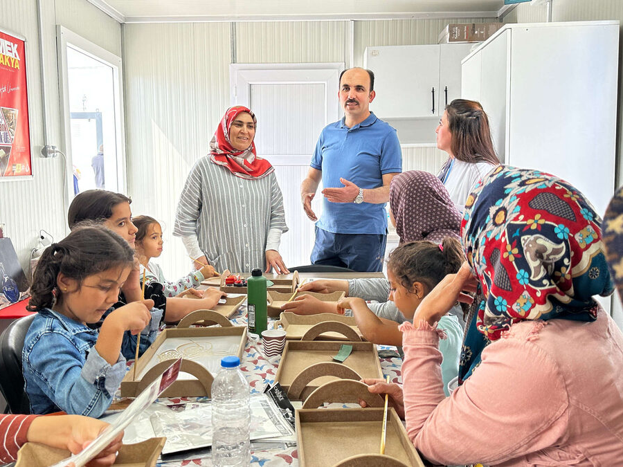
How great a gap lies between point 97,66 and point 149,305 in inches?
161

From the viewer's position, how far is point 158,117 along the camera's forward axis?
5.06m

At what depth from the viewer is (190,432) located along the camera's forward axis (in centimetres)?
112

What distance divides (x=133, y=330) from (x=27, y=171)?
7.64ft

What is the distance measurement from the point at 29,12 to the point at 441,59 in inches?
121

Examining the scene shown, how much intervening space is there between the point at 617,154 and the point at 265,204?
1943 millimetres

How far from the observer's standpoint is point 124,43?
4977 mm

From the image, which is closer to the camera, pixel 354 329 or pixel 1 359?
pixel 1 359

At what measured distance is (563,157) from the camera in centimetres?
313

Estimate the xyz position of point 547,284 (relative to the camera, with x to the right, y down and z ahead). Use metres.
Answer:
(0.39, 0.08, 0.93)

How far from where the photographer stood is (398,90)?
4.67 metres

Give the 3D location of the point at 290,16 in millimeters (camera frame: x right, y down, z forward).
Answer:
(-188, -1923, 4907)

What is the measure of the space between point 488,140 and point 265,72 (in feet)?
9.09

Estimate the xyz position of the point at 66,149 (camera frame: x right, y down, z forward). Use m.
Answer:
(-1.62, -0.56, 3.63)

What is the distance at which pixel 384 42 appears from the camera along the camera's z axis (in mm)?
4956

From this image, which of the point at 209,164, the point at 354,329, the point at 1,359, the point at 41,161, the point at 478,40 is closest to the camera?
the point at 1,359

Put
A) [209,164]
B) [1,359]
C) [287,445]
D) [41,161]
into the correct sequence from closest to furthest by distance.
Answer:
[287,445], [1,359], [209,164], [41,161]

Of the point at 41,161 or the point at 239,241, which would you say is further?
the point at 41,161

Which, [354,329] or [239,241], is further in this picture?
[239,241]

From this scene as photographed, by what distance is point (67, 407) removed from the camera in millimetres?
1180

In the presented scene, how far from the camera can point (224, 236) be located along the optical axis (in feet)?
9.29

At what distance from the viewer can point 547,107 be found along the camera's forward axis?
3133 millimetres

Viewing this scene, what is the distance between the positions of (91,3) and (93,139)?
1340mm
